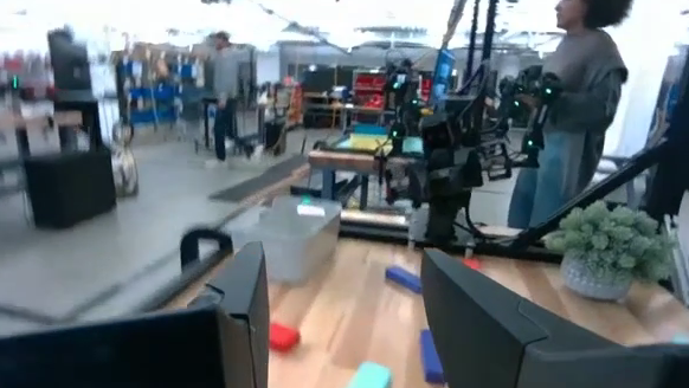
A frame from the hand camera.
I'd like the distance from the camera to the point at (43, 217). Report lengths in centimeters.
About 295.2 cm
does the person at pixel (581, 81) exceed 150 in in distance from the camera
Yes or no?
No
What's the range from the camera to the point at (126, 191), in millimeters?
About 3691 mm
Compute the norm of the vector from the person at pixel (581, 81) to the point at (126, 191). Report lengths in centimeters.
About 377.6 cm
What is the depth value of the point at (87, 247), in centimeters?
About 266.9 cm
